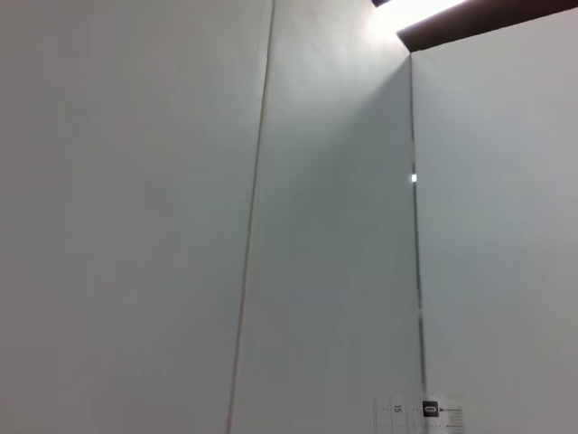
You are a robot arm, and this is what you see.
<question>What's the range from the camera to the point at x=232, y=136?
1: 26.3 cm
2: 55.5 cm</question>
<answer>2</answer>
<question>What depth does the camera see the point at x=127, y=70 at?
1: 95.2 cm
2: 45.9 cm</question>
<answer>2</answer>
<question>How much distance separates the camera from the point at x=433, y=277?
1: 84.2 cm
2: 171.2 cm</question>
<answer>1</answer>
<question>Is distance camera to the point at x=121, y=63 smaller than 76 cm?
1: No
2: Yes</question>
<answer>2</answer>
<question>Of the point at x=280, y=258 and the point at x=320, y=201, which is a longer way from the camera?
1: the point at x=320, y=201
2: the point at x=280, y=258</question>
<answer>1</answer>
